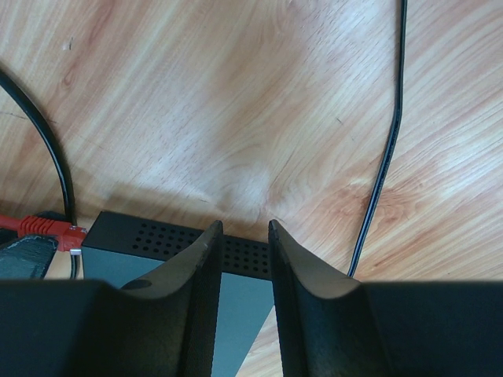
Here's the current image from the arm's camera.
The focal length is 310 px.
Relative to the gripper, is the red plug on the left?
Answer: yes
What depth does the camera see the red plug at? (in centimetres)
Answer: 15 centimeters
